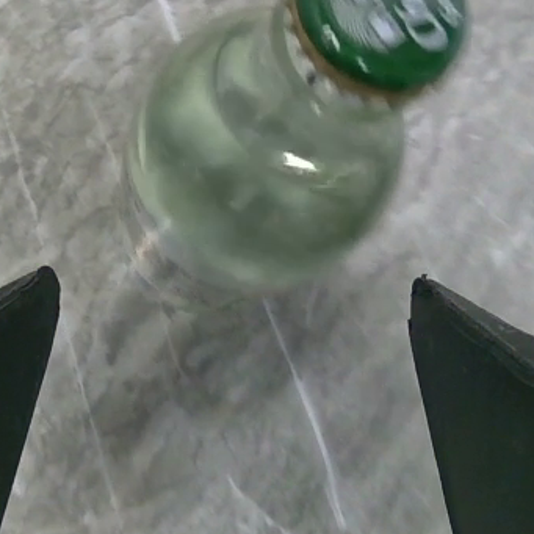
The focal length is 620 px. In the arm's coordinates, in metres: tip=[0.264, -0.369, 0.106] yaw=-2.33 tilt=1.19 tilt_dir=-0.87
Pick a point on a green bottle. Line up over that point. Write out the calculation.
Green bottle: at (267, 146)
Where the gripper would land: (232, 289)
Gap right in the image: about -0.005 m, after correcting for the viewing angle (in raw pixels, the point is right of the landing spot)
Gap up in the image: about 0.017 m
Image right, in the arm's axes = (cos(yaw), sin(yaw)) = (cos(-2.33), sin(-2.33)) = (-0.688, -0.725)
Image up, in the arm's axes = (-sin(yaw), cos(yaw)) = (0.725, -0.688)
Move = gap right * image right + gap up * image up = -0.005 * (-0.688, -0.725) + 0.017 * (0.725, -0.688) = (0.016, -0.008) m
Target = tip + move = (0.264, -0.369) + (0.016, -0.008) = (0.280, -0.377) m
Length of the move = sqrt(0.016^2 + (-0.008)^2) = 0.018 m
Lined up before the move (within 0.02 m)? 0.018 < 0.02, so yes
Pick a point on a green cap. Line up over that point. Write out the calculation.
Green cap: at (378, 0)
Where the gripper would land: (232, 289)
Gap right in the image: about 0.002 m
Gap up in the image: about 0.027 m
Image right, in the arm's axes = (cos(yaw), sin(yaw)) = (cos(-2.33), sin(-2.33)) = (-0.688, -0.725)
Image up, in the arm's axes = (-sin(yaw), cos(yaw)) = (0.725, -0.688)
Move = gap right * image right + gap up * image up = 0.002 * (-0.688, -0.725) + 0.027 * (0.725, -0.688) = (0.018, -0.020) m
Target = tip + move = (0.264, -0.369) + (0.018, -0.020) = (0.282, -0.389) m
Length of the move = sqrt(0.018^2 + (-0.020)^2) = 0.027 m
Lined up before the move (within 0.02 m)? 0.027 >= 0.02, so no
